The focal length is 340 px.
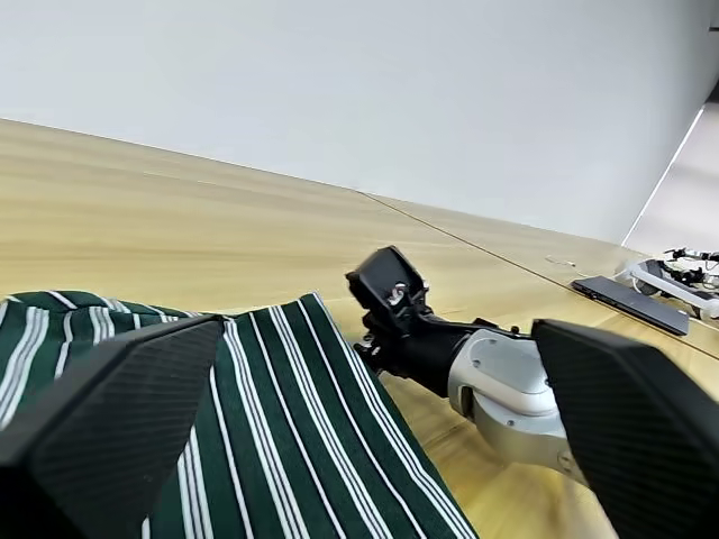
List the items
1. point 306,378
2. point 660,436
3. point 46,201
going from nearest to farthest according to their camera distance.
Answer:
1. point 660,436
2. point 306,378
3. point 46,201

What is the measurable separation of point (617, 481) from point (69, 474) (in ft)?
0.294

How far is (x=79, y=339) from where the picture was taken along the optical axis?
214mm

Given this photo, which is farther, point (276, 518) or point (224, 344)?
point (224, 344)

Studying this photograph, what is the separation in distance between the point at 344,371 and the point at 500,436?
113 mm

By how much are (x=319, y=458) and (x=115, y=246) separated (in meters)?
0.283

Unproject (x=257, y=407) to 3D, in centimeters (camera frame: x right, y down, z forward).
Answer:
(-6.8, 7.3, 21.5)

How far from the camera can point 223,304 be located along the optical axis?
0.990ft

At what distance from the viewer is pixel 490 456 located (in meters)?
0.249

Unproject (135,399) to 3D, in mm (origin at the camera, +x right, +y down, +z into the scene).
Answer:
(-42, 20, 61)

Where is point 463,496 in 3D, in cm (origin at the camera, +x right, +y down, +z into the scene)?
(6.0, 12.8, 21.1)

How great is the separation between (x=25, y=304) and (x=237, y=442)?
171 millimetres

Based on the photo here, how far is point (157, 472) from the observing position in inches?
2.65

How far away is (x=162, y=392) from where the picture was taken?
69 mm

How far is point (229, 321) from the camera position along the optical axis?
269 millimetres

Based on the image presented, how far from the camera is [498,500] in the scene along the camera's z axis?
0.714ft

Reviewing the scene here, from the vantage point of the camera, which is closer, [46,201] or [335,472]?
[335,472]

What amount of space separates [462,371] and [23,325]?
0.279 meters

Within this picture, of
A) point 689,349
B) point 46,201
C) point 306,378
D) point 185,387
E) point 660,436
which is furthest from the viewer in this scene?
point 689,349

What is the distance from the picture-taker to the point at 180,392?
0.075 metres

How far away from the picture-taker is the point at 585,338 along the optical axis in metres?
0.072

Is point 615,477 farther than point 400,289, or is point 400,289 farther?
point 400,289

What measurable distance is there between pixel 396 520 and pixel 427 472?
3.8 cm
